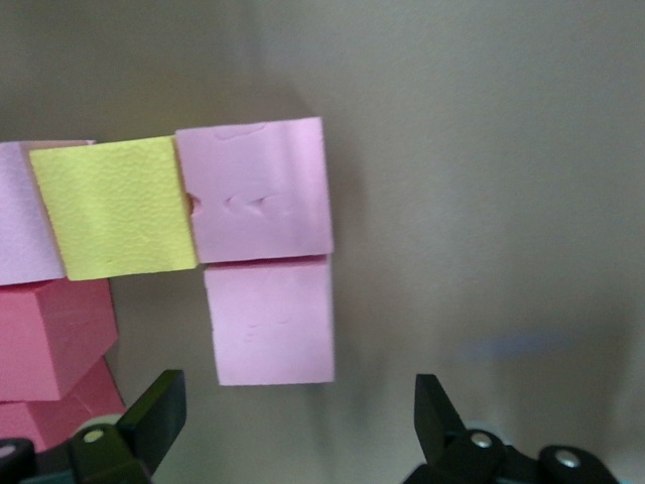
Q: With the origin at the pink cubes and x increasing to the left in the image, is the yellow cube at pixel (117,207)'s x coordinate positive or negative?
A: positive
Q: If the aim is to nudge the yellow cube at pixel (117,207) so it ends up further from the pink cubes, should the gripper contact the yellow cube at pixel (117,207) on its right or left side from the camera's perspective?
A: right
